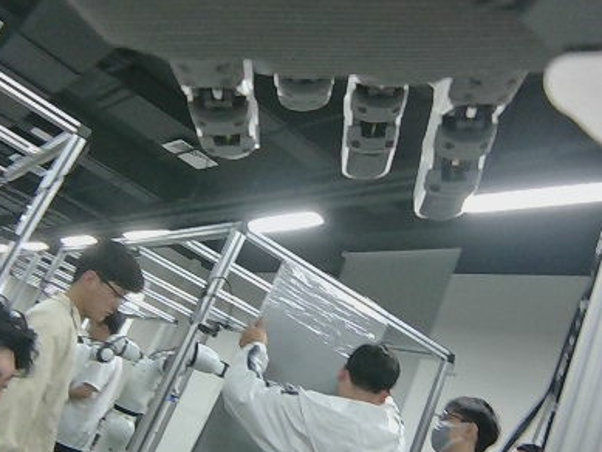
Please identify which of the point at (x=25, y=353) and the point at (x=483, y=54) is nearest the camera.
point at (x=483, y=54)

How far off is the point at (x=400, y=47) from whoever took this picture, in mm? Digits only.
109

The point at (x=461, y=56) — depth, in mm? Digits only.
110

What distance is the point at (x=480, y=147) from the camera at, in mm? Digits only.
206

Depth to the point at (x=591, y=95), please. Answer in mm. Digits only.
112

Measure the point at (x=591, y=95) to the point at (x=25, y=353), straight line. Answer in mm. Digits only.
1340

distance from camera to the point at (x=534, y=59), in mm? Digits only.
108

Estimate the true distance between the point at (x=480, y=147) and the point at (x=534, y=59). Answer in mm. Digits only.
100

